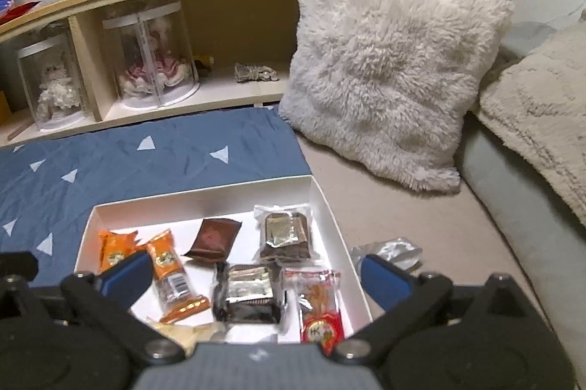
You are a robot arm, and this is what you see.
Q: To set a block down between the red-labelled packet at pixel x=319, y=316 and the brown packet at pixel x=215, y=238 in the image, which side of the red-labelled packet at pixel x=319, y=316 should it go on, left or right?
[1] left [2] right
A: [1]
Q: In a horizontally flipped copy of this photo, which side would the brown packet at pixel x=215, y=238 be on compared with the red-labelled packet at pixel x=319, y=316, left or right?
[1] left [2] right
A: [2]
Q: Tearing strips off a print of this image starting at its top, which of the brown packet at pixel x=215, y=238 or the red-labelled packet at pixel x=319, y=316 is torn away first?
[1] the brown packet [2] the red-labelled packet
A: [1]
